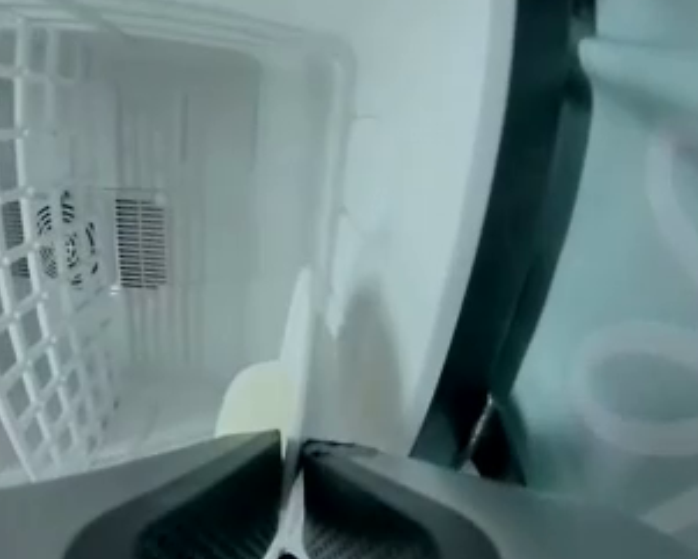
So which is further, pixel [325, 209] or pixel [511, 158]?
pixel [325, 209]
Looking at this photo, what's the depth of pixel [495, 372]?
~13 centimetres
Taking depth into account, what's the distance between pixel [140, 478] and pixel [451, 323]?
~10 centimetres
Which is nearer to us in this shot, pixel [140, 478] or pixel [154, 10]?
pixel [140, 478]
